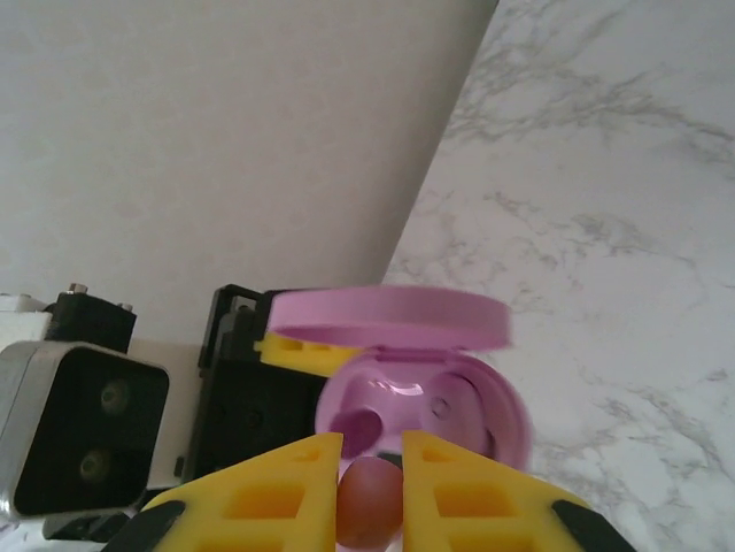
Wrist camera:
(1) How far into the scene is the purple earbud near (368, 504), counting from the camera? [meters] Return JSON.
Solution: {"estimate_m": 0.085}
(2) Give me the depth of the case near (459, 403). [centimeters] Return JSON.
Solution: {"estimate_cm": 10.9}
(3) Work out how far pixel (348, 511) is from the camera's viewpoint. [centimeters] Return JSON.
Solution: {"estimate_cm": 8.5}
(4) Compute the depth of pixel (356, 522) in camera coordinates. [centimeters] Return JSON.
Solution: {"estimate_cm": 8.4}
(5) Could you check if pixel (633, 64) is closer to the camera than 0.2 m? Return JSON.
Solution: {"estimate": false}
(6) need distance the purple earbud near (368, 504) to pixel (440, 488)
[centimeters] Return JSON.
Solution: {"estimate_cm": 2.2}
